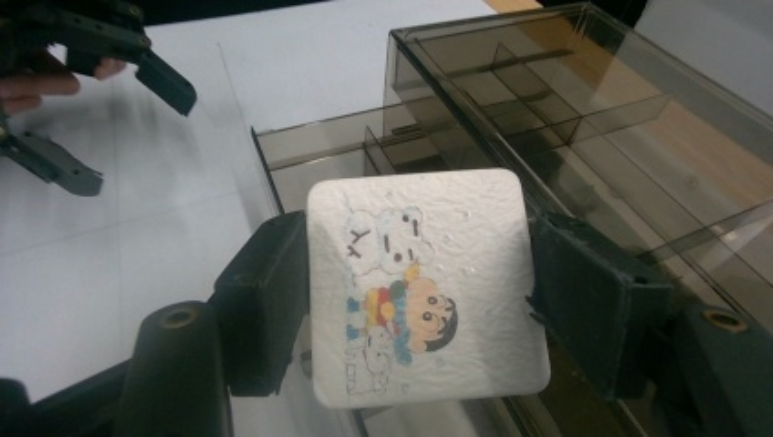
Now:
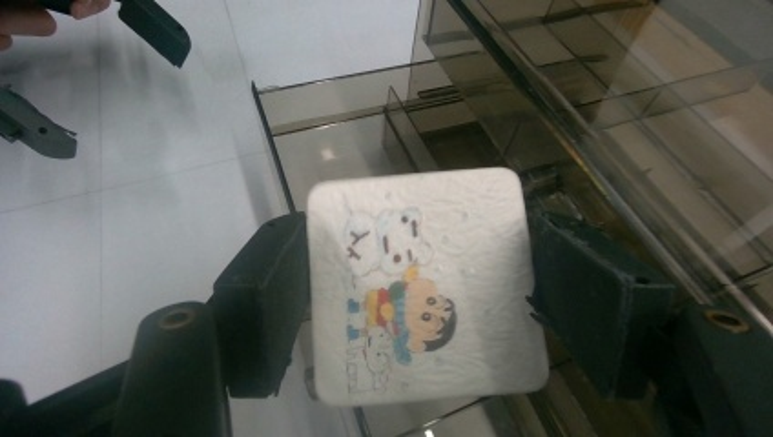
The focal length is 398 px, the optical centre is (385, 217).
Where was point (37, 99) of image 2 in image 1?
[60, 148]
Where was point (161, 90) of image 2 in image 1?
[169, 136]
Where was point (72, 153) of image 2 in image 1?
[97, 191]
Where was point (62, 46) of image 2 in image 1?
[82, 103]
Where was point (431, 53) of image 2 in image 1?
[398, 98]
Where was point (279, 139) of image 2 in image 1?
[276, 173]
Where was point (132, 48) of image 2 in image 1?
[142, 102]
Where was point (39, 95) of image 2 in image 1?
[62, 145]
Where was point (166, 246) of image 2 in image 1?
[178, 269]
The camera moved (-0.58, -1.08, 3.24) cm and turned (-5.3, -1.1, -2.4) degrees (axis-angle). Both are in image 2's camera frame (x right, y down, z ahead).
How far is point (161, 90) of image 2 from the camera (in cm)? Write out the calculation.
In image 1: (169, 136)
Lens distortion: small
With the camera's turn undone = (169, 136) rotated by (5.3, 1.1, 2.4) degrees = (178, 89)
Parallax in x = 178 - 161 = 17 px
Pixels from centre = 178 - 385 = -207 px
Depth = (focal length * move right - pixels from centre * move ahead) / parallax = (398 * (-0.58) - (-207) * 3.24) / 17 = (-230.84 - (-670.68)) / 17 = 439.84 / 17 = 25.9 cm
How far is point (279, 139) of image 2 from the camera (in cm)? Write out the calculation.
In image 1: (276, 173)
Lens distortion: small
With the camera's turn undone = (276, 173) rotated by (5.3, 1.1, 2.4) degrees = (285, 131)
Parallax in y = 131 - 139 = -8 px, too small to triangulate
Depth by eye ≈ 19.1 cm
